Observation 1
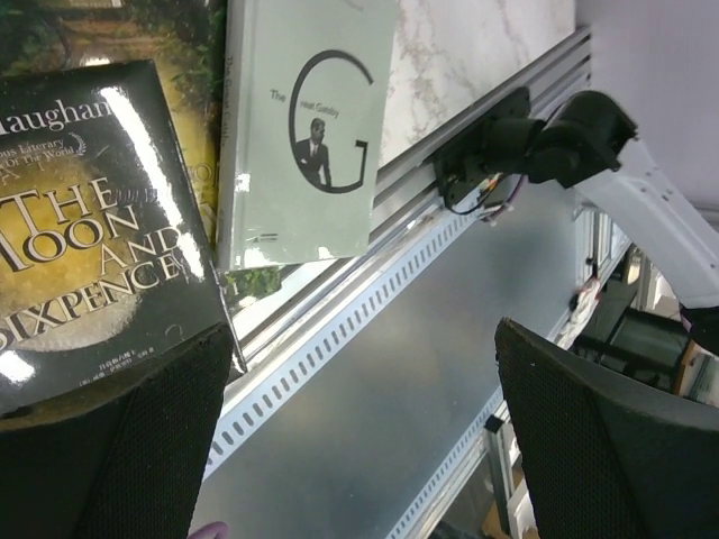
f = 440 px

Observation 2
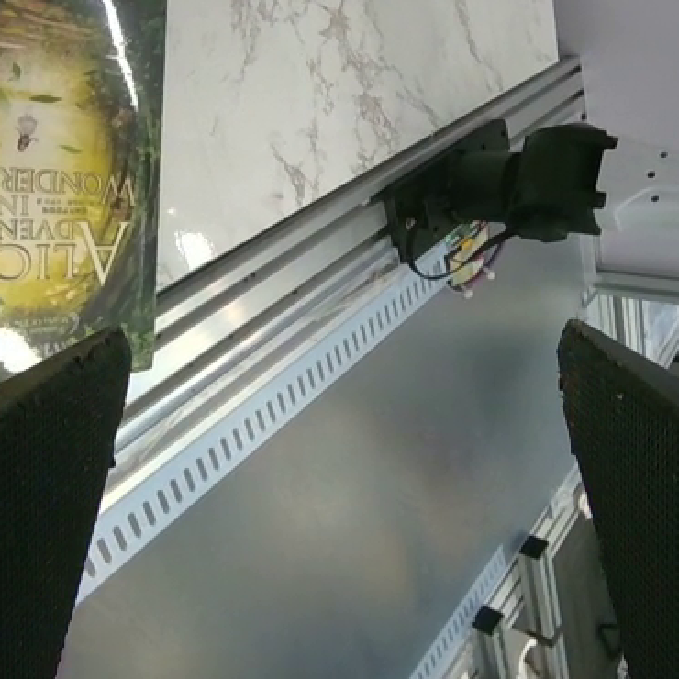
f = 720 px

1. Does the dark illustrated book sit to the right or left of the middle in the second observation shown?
left
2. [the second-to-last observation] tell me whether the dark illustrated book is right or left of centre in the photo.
left
